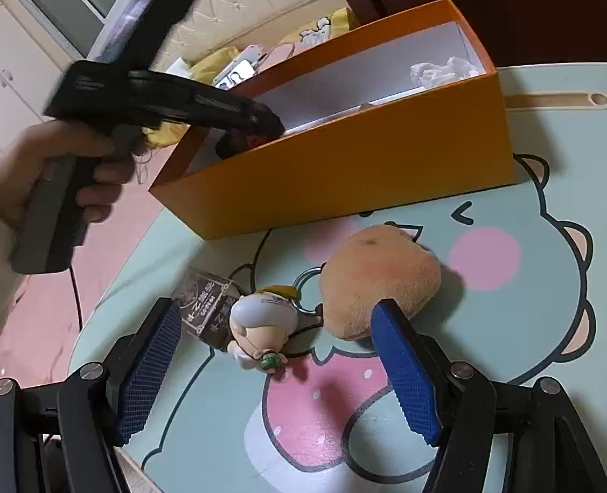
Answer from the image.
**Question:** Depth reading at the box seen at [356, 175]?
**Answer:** 165 mm

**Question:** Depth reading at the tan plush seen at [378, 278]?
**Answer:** 127 mm

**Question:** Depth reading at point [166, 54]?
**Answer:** 1016 mm

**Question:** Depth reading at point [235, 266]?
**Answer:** 228 mm

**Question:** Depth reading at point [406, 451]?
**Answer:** 107 mm

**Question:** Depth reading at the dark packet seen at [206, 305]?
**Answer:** 187 mm

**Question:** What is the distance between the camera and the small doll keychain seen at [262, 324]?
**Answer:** 148 mm

